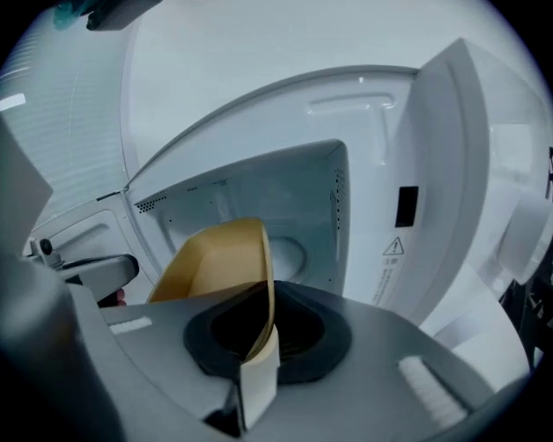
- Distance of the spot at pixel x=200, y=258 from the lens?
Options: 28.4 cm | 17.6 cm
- 17.6 cm
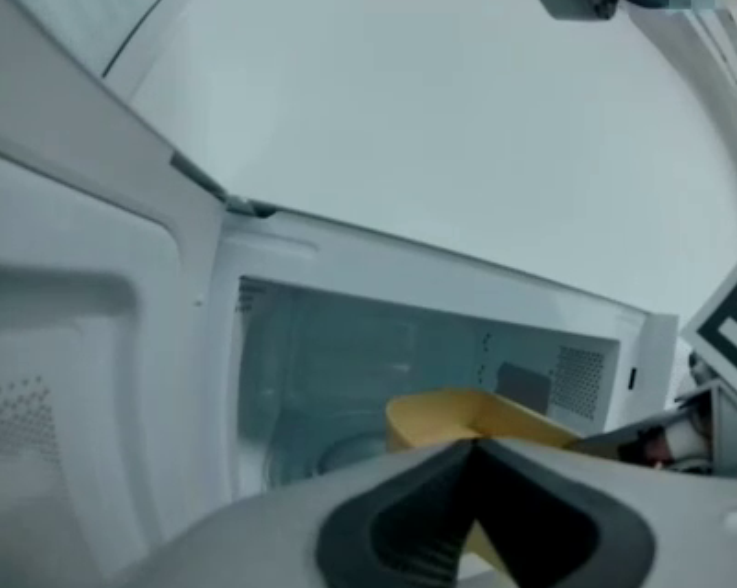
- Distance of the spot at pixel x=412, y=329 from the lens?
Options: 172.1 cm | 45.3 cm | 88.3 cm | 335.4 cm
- 45.3 cm
